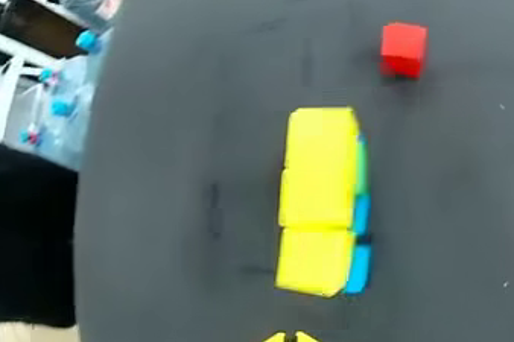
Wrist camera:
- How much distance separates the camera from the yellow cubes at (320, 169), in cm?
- About 15.6 centimeters from the camera.
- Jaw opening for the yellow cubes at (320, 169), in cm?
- I'd estimate 3.5 centimeters.
